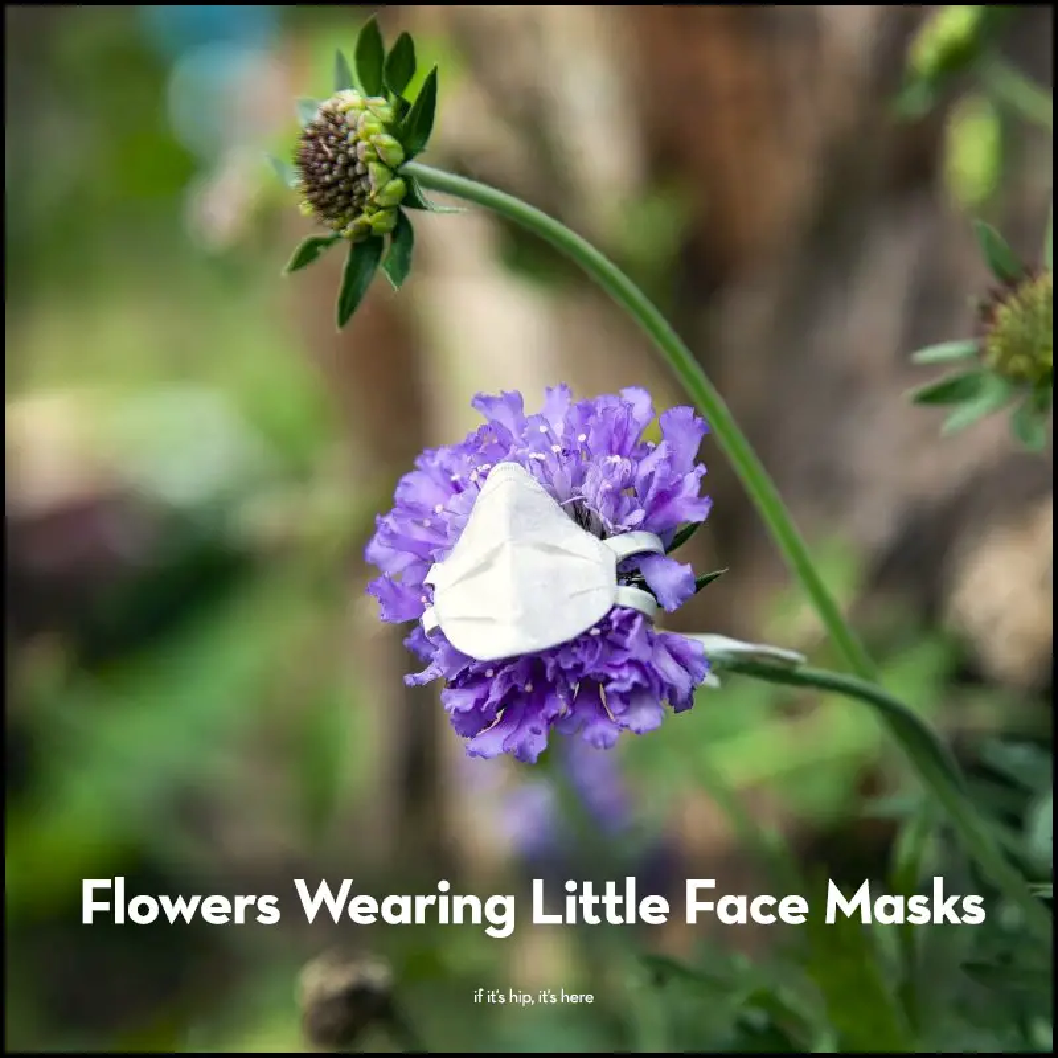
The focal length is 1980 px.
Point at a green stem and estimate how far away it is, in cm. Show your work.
Pixel: (685, 377)
Edges: (415, 163), (876, 675)
Apparent size = √((876 − 415)² + (675 − 163)²) = 689 px
Actual size ≈ 9.3 cm
Distance from the camera = focal length × actual size ÷ apparent size = 1980 × 9.3 ÷ 689 = 26.7 cm
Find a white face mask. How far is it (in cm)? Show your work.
Pixel: (528, 574)
Edges: (435, 593), (663, 545)
Apparent size = √((663 − 435)² + (593 − 545)²) = 233 px
Actual size ≈ 2.9 cm
Distance from the camera = focal length × actual size ÷ apparent size = 1980 × 2.9 ÷ 233 = 24.6 cm
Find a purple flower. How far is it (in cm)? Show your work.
Pixel: (605, 508)
Edges: (530, 762), (568, 389)
Apparent size = √((568 − 530)² + (762 − 389)²) = 375 px
Actual size ≈ 4.8 cm
Distance from the camera = focal length × actual size ÷ apparent size = 1980 × 4.8 ÷ 375 = 25.3 cm
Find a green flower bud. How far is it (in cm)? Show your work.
Pixel: (351, 167)
Edges: (344, 90), (357, 240)
Apparent size = √((357 − 344)² + (240 − 90)²) = 151 px
Actual size ≈ 2.0 cm
Distance from the camera = focal length × actual size ÷ apparent size = 1980 × 2.0 ÷ 151 = 26.2 cm
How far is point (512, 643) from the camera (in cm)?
24.1
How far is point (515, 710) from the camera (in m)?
0.25
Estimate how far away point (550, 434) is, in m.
0.26
